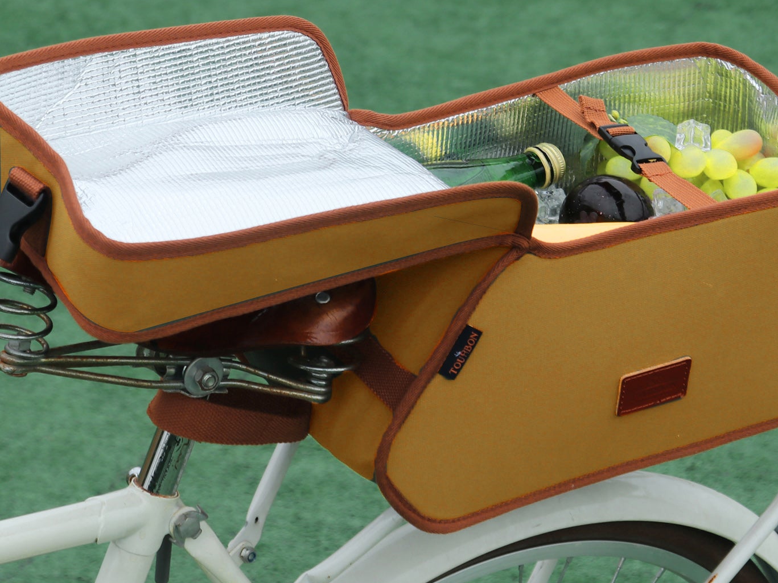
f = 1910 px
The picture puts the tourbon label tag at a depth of 4 ft.
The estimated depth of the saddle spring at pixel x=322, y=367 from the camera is 4 ft.
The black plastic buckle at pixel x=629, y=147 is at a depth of 5 ft.
